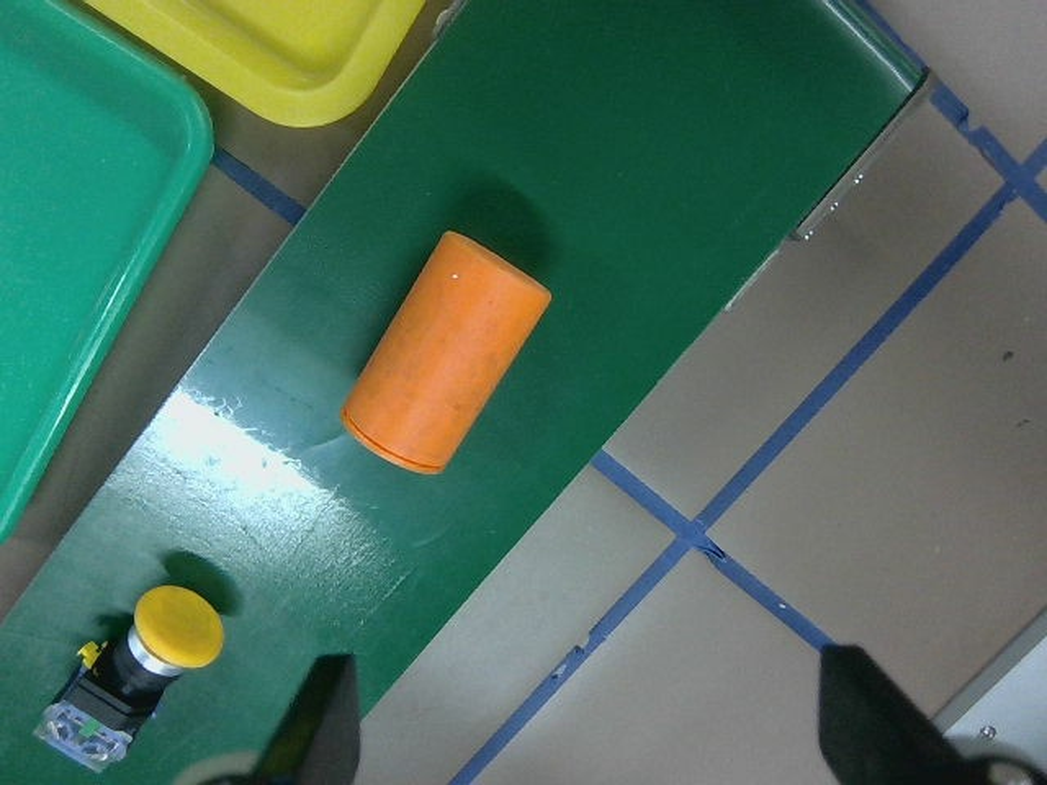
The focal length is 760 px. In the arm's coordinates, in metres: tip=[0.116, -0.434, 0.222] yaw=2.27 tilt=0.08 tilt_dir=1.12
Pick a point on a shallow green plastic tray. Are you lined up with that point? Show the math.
Shallow green plastic tray: pixel (103, 131)
Spot straight below the gripper: (543, 462)
Offset right in the image ≈ -0.191 m
Offset up in the image ≈ 0.144 m
Image right, in the arm's axes = (cos(yaw), sin(yaw)) = (cos(2.27), sin(2.27)) = (-0.644, 0.765)
Image up, in the arm's axes = (-sin(yaw), cos(yaw)) = (-0.765, -0.644)
Move = offset right × image right + offset up × image up = -0.191 × (-0.644, 0.765) + 0.144 × (-0.765, -0.644) = (0.013, -0.239) m
Target = tip + move = (0.116, -0.434) + (0.013, -0.239) = (0.129, -0.673) m
Length of the move = √(0.013² + (-0.239)²) = 0.239 m
Lined up (within 0.02 m)? 0.239 ≥ 0.02, so no
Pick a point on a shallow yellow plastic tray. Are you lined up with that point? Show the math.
Shallow yellow plastic tray: pixel (300, 61)
Spot straight below the gripper: (543, 462)
Offset right in the image ≈ -0.101 m
Offset up in the image ≈ 0.172 m
Image right, in the arm's axes = (cos(yaw), sin(yaw)) = (cos(2.27), sin(2.27)) = (-0.644, 0.765)
Image up, in the arm's axes = (-sin(yaw), cos(yaw)) = (-0.765, -0.644)
Move = offset right × image right + offset up × image up = -0.101 × (-0.644, 0.765) + 0.172 × (-0.765, -0.644) = (-0.067, -0.188) m
Target = tip + move = (0.116, -0.434) + (-0.067, -0.188) = (0.049, -0.622) m
Length of the move = √((-0.067)² + (-0.188)²) = 0.200 m
Lined up (within 0.02 m)? 0.200 ≥ 0.02, so no
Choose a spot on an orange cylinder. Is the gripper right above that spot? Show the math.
Orange cylinder: pixel (463, 322)
Spot straight below the gripper: (543, 462)
Offset right in the image ≈ -0.029 m
Offset up in the image ≈ 0.062 m
Image right, in the arm's axes = (cos(yaw), sin(yaw)) = (cos(2.27), sin(2.27)) = (-0.644, 0.765)
Image up, in the arm's axes = (-sin(yaw), cos(yaw)) = (-0.765, -0.644)
Move = offset right × image right + offset up × image up = -0.029 × (-0.644, 0.765) + 0.062 × (-0.765, -0.644) = (-0.029, -0.062) m
Target = tip + move = (0.116, -0.434) + (-0.029, -0.062) = (0.087, -0.496) m
Length of the move = √((-0.029)² + (-0.062)²) = 0.068 m
Lined up (within 0.02 m)? 0.068 ≥ 0.02, so no
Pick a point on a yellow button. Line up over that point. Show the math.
Yellow button: pixel (175, 622)
Spot straight below the gripper: (543, 462)
Offset right in the image ≈ -0.154 m
Offset up in the image ≈ -0.062 m
Image right, in the arm's axes = (cos(yaw), sin(yaw)) = (cos(2.27), sin(2.27)) = (-0.644, 0.765)
Image up, in the arm's axes = (-sin(yaw), cos(yaw)) = (-0.765, -0.644)
Move = offset right × image right + offset up × image up = -0.154 × (-0.644, 0.765) + (-0.062) × (-0.765, -0.644) = (0.147, -0.078) m
Target = tip + move = (0.116, -0.434) + (0.147, -0.078) = (0.263, -0.512) m
Length of the move = √(0.147² + (-0.078)²) = 0.166 m
Lined up to begin with (within 0.02 m)? 0.166 ≥ 0.02, so no
